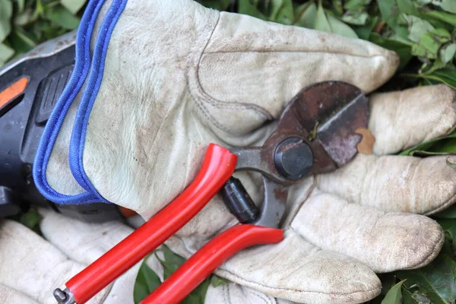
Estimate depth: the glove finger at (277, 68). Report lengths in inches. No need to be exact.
13 inches.
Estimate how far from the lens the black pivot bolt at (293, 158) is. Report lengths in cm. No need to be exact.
32 centimetres.
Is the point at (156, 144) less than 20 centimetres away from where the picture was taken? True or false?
False.
